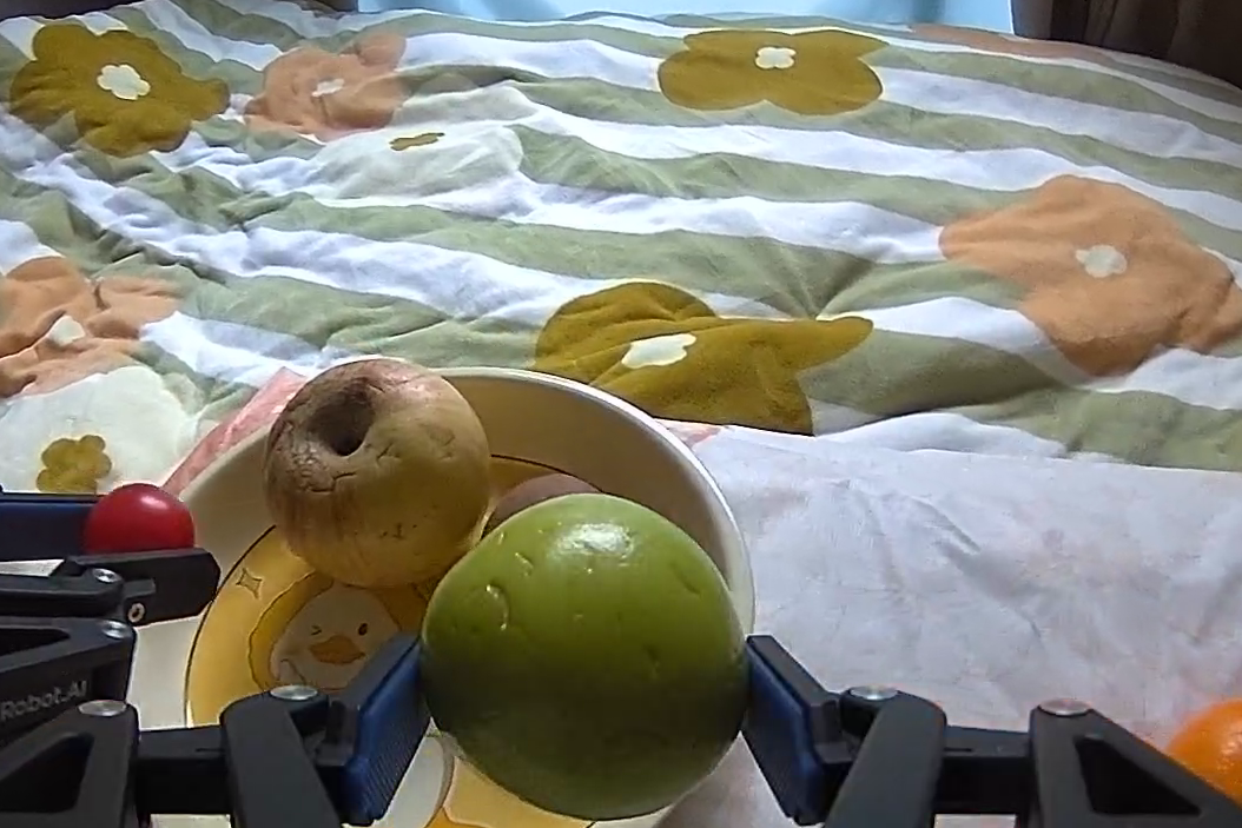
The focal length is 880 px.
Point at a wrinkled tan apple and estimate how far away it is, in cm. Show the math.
Location: (378, 488)
Endpoints: (377, 359), (377, 585)
Size in pixels = 585 - 359 = 226 px
Physical size ~ 6.9 cm
Depth = focal length * physical size / size in pixels = 880 * 6.9 / 226 = 26.9 cm
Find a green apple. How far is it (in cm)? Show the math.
Location: (581, 647)
Endpoints: (477, 544), (703, 777)
Size in pixels = sqrt((703 - 477)**2 + (777 - 544)**2) = 325 px
Physical size ~ 4.7 cm
Depth = focal length * physical size / size in pixels = 880 * 4.7 / 325 = 12.7 cm
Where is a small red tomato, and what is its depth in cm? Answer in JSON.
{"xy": [130, 520], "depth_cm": 21.1}
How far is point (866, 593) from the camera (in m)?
0.27
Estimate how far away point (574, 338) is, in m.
0.69
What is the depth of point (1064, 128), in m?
0.82
